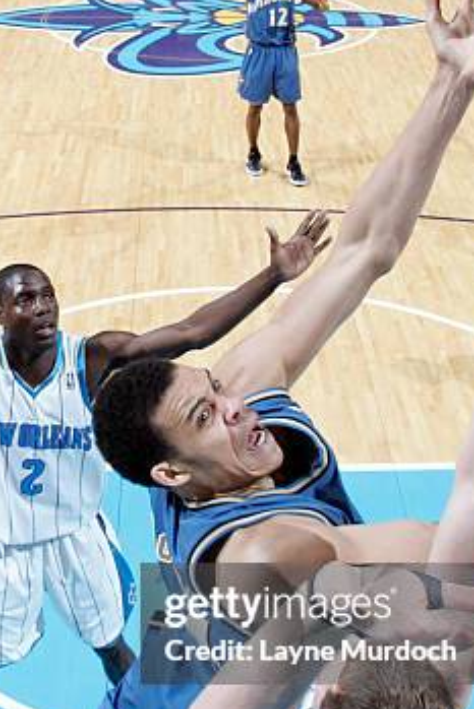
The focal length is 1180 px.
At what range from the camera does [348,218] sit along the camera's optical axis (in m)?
2.83

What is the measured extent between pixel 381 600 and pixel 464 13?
4.71ft

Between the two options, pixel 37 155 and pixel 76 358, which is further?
pixel 37 155

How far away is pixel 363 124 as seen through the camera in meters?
11.1

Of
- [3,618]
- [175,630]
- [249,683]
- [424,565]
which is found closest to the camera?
[249,683]

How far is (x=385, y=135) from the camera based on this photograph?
35.6ft

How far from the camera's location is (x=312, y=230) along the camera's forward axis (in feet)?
12.5

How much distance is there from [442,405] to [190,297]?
1.93 metres

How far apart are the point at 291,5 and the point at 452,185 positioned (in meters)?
1.94

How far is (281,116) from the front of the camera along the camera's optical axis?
1142 cm

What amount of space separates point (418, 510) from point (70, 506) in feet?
7.13

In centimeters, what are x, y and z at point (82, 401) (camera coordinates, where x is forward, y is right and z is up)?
(416, -54, -16)

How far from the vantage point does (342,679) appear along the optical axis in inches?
97.1

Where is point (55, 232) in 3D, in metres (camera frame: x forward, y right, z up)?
(8.78, -1.34, 0.90)

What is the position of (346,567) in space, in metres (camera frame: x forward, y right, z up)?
(2.19, 0.20, -0.40)

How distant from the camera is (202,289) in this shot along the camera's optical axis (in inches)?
310

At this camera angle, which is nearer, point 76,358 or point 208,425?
point 208,425

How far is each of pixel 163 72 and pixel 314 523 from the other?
10.6 metres

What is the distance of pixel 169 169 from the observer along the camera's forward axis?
10080mm

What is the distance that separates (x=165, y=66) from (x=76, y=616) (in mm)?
9519

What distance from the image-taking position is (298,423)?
282 cm

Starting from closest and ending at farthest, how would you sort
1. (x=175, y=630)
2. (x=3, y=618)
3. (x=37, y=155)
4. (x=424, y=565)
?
(x=424, y=565) < (x=175, y=630) < (x=3, y=618) < (x=37, y=155)

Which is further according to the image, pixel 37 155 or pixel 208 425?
pixel 37 155
